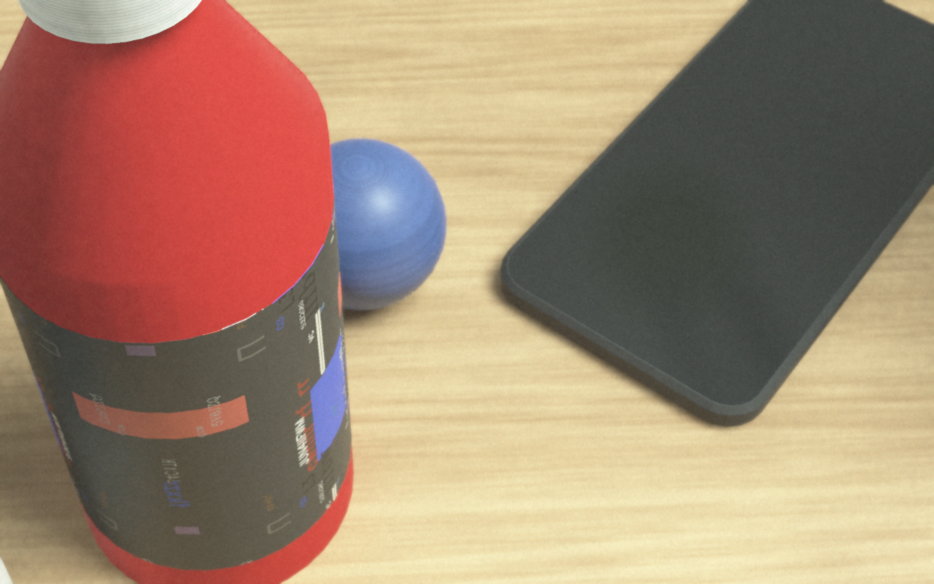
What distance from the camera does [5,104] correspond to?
0.799 feet

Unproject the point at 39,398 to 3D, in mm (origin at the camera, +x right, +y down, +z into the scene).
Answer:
(-105, 26, 367)

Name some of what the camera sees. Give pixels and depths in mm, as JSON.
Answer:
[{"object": "ball", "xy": [384, 222], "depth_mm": 355}]

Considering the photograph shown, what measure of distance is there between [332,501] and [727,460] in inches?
3.79

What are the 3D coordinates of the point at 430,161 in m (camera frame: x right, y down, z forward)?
(-0.010, -0.036, 0.418)

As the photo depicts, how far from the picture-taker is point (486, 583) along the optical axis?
0.340 m

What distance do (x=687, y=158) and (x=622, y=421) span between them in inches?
3.28

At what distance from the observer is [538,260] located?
38.7 centimetres

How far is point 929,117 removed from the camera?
1.382 feet

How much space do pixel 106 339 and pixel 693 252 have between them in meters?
0.180

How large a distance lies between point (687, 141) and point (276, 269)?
18.5 centimetres

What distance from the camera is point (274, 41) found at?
1.465 feet

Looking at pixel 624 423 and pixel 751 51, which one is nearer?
pixel 624 423

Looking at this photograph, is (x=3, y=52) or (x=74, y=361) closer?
(x=74, y=361)

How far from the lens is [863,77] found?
43.1 cm

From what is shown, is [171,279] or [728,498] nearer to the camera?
[171,279]

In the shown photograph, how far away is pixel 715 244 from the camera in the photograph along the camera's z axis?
391 millimetres

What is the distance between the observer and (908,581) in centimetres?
34.2
